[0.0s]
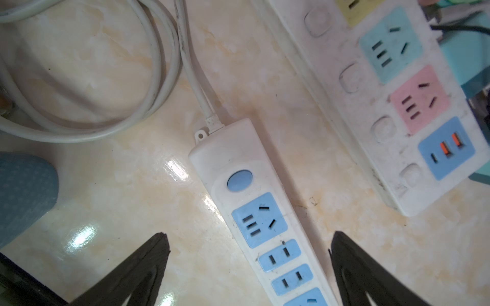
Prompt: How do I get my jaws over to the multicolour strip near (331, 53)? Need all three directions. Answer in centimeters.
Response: right 5.7 cm / up 8.8 cm / forward 6.6 cm

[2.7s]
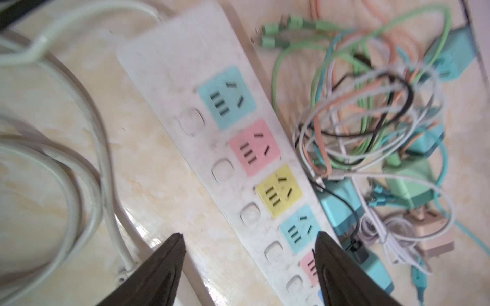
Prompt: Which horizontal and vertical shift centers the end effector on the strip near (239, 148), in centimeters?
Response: left 0.6 cm / up 2.4 cm

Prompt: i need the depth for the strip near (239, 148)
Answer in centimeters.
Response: 13.8 cm

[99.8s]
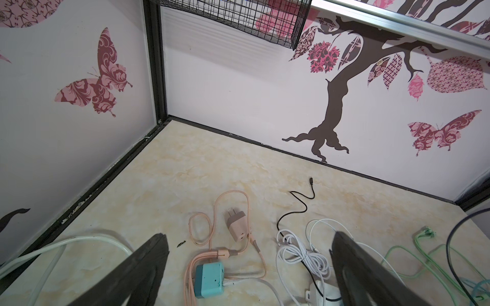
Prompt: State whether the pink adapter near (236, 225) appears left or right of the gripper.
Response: left

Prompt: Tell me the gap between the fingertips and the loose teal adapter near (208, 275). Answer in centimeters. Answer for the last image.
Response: 25.8 cm

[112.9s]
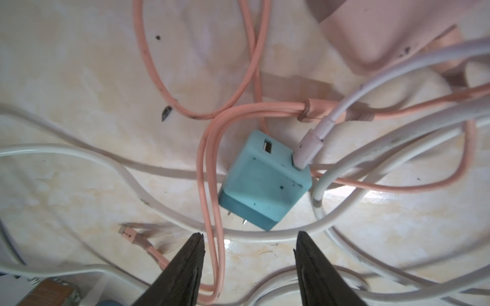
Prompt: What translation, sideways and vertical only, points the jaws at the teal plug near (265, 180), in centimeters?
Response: right 1.0 cm / up 3.3 cm

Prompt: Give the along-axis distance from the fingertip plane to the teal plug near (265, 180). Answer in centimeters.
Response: 1.0 cm

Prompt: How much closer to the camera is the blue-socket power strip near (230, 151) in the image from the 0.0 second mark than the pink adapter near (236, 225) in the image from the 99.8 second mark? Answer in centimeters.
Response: 24.2 cm

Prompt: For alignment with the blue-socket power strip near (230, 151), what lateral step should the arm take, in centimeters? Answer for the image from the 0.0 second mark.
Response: left 1.1 cm

